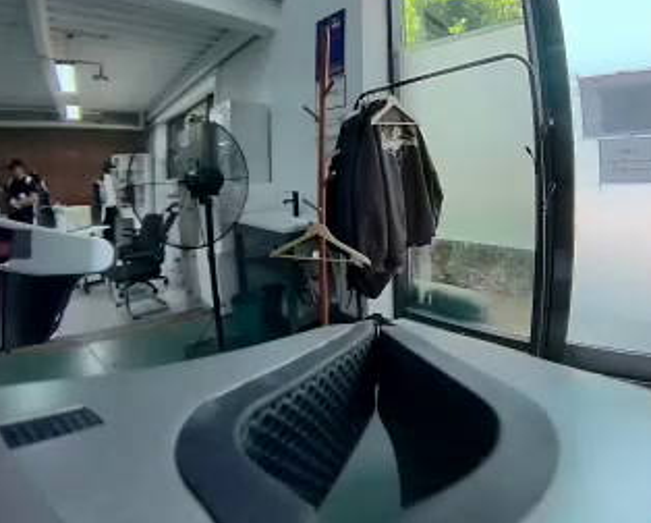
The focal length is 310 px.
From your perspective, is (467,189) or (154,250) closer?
(467,189)

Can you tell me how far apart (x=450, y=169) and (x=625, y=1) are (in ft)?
4.292

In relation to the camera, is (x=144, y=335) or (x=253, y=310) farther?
(x=144, y=335)

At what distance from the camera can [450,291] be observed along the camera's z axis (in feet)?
6.247

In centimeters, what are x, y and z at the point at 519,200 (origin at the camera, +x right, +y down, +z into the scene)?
(100.2, -27.5, 142.1)

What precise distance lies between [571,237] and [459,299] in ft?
2.591

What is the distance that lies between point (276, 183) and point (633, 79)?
8.214 feet

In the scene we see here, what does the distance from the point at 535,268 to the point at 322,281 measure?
1043 millimetres

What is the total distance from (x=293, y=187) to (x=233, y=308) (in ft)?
3.180

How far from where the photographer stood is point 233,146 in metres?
2.423

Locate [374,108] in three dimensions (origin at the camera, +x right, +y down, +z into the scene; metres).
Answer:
(0.226, -0.738, 1.397)

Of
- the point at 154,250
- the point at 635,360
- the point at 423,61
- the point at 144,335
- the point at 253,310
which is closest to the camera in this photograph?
the point at 635,360

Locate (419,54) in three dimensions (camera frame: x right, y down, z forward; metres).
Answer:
(0.583, -1.305, 1.649)

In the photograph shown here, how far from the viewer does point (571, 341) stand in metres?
1.370

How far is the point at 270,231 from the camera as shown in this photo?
194.9cm

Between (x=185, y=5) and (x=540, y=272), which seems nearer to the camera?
(x=540, y=272)

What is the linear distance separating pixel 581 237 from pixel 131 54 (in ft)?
15.494

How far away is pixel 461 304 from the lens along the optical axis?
1.867m

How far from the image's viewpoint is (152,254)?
129.27 inches

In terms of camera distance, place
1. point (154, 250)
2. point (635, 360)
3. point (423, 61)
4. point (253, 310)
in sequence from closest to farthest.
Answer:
point (635, 360)
point (423, 61)
point (253, 310)
point (154, 250)

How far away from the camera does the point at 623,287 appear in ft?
3.663

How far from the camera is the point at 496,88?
1.333 m

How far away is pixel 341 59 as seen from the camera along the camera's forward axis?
67.35 inches
